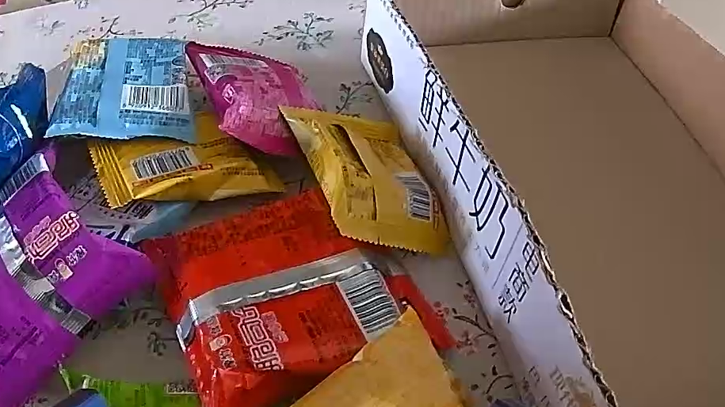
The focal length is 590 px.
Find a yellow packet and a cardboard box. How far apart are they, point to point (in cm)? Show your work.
Yellow packet: pixel (215, 165), depth ~ 25.7 cm
Cardboard box: pixel (673, 280), depth ~ 25.1 cm
Difference in the image plane ~ 22.9 cm
Depth difference = 25.7 - 25.1 = 0.6 cm
Total distance = sqrt(difference in the image plane**2 + depth difference**2) = sqrt(22.9**2 + 0.6**2) = 22.9 cm
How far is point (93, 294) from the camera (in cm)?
21.5
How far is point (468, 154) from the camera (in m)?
0.224
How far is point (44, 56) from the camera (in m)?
0.360
